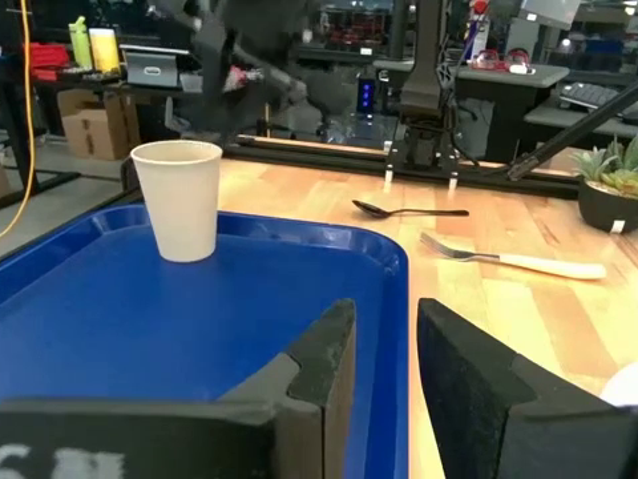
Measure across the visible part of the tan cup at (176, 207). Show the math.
Physical size ~ 12.5 cm
Endpoints: (176, 140), (176, 261)
Size in pixels = 261 - 140 = 121 px
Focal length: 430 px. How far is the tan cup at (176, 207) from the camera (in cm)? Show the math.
Distance from the camera = focal length * physical size / size in pixels = 430 * 12.5 / 121 = 44.4 cm
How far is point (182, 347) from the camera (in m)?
0.339
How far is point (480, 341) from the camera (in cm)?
8.0
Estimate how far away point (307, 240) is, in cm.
50.5
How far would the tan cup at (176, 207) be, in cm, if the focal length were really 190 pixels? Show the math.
Distance from the camera = focal length * physical size / size in pixels = 190 * 12.5 / 121 = 19.6 cm
